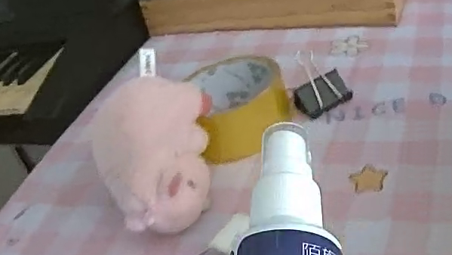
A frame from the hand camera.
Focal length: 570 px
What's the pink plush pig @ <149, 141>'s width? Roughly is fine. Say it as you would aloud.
Seventy-two millimetres
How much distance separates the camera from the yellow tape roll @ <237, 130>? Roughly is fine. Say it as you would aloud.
Four hundred five millimetres
